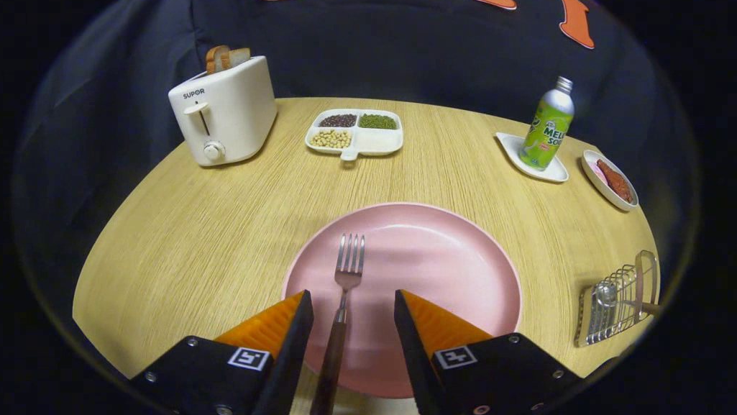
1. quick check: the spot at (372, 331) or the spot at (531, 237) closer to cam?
the spot at (372, 331)
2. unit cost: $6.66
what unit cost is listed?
$6.66
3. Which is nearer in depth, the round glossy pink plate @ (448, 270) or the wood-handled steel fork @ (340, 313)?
the wood-handled steel fork
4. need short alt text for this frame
Gripper above a pink plate and fork on a wooden table.
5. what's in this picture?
A two-fingered gripper reaches over a wooden table with a fork on a pink plate, surrounded by a white toaster, a divided dish of beans, a green bottle on a small white dish, a bowl of food and a wire rack.
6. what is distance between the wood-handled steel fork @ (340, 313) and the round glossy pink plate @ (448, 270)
0.110 metres
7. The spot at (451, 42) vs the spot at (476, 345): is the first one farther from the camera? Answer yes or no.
yes
